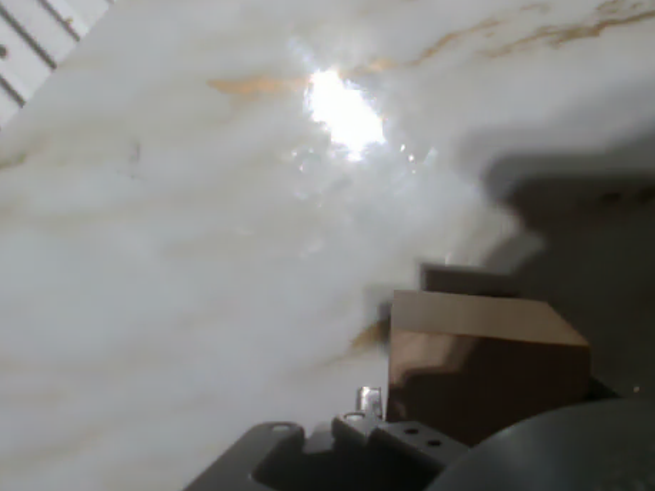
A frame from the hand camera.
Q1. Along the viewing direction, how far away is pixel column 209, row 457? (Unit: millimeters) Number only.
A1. 372

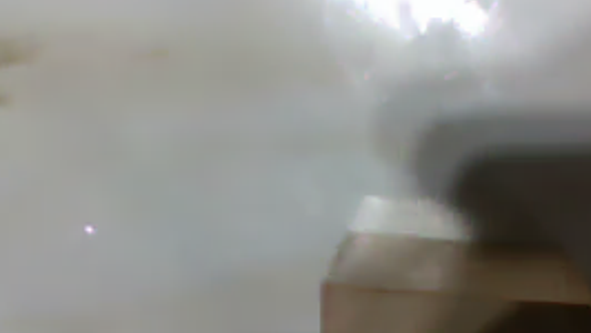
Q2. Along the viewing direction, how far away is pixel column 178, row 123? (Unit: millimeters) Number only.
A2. 273

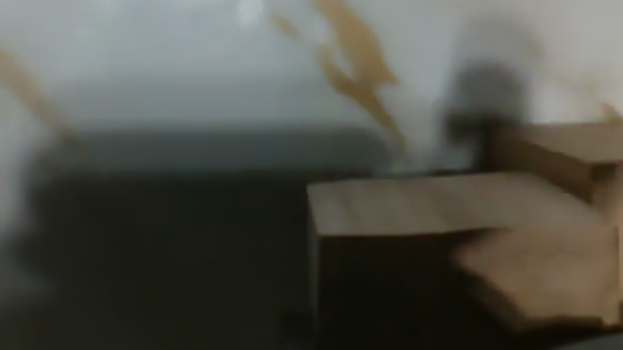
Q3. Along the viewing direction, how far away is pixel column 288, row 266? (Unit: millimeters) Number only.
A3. 265

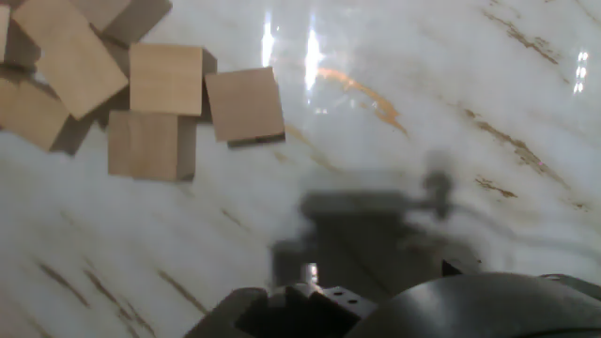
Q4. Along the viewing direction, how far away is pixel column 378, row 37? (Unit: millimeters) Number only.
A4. 209

